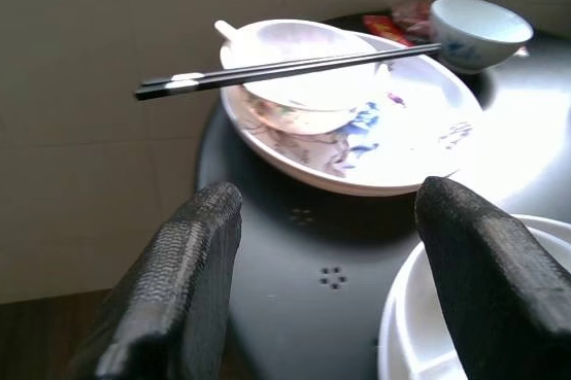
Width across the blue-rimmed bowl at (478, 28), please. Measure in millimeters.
Around 98 mm

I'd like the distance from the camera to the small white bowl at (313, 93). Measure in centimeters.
Around 31.5 cm

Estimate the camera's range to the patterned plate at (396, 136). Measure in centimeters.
Around 34.9 cm

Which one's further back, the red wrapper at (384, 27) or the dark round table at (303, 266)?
The red wrapper

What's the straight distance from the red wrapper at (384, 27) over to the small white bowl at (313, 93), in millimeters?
Around 225 mm

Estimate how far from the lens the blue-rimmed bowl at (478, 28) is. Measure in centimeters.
Around 43.3 cm

